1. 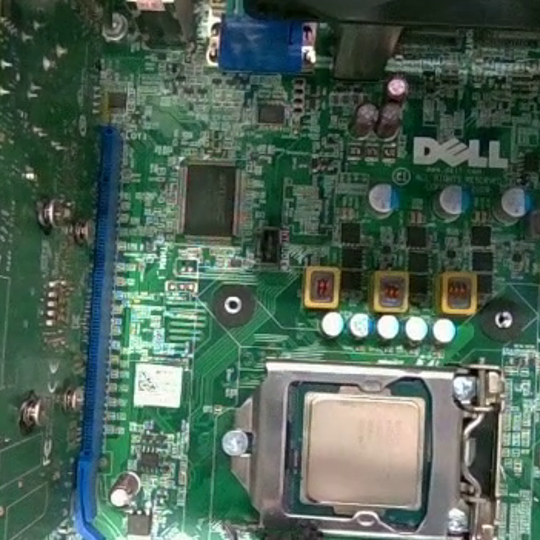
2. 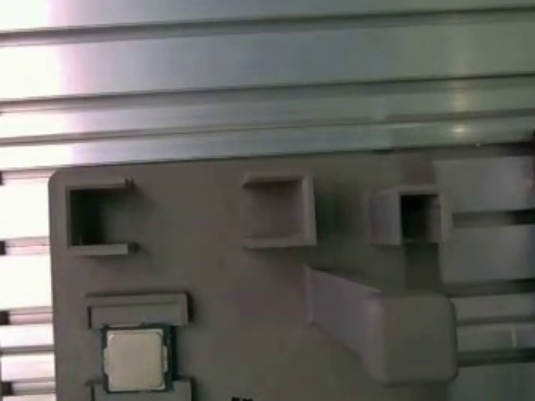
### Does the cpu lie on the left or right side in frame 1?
Right

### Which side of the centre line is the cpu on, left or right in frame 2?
Left

